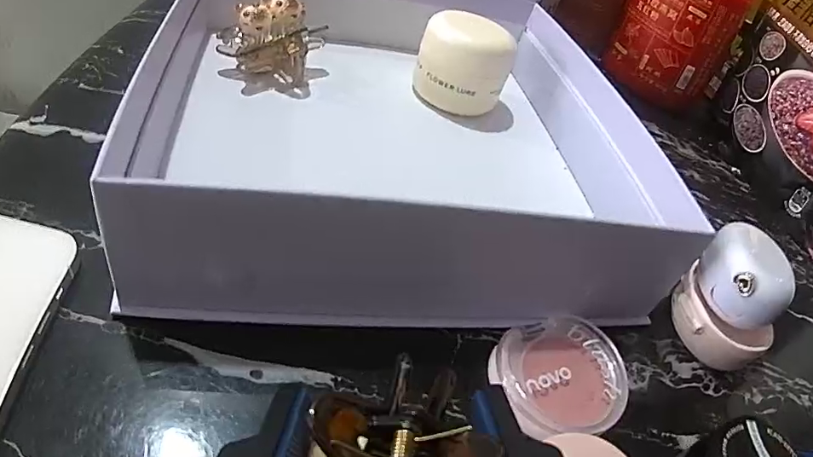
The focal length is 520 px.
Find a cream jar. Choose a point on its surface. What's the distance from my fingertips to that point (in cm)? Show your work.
Where the fingertips would meet: pixel (390, 393), depth ≈ 13.1 cm
Cream jar: pixel (461, 66), depth ≈ 27.0 cm
Forward = object depth - fingertip depth = 27.0 - 13.1 = 13.9 cm
Right of the fingertips ≈ 3.8 cm
Down from the fingertips ≈ -13.8 cm
Distance = √(forward² + right² + down²) = √(13.9² + 3.8² + (-13.8)²) = 20.0 cm
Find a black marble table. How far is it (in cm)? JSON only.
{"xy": [108, 391], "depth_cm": 14.7}
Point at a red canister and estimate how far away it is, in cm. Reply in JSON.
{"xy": [680, 16], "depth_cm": 34.6}
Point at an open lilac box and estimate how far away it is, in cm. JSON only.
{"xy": [323, 257], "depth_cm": 15.9}
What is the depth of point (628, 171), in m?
0.239
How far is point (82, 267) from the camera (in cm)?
17.3
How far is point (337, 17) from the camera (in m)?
0.316
